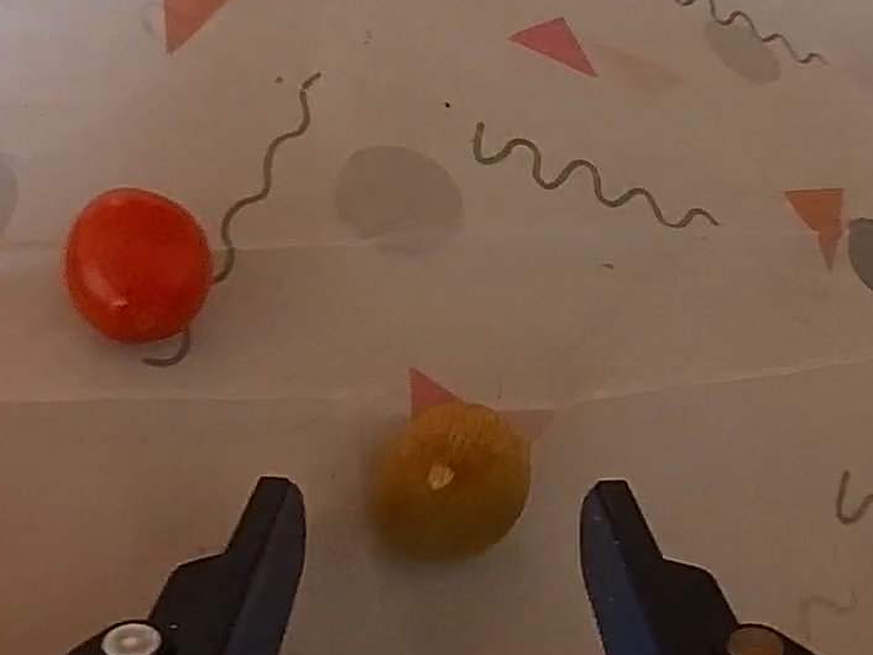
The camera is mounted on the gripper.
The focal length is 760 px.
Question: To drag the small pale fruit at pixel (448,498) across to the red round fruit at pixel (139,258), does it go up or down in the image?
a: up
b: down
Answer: a: up

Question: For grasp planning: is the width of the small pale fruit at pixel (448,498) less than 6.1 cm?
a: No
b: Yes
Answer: b: Yes

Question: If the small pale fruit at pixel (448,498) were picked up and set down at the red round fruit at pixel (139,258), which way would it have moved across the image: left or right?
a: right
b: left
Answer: b: left

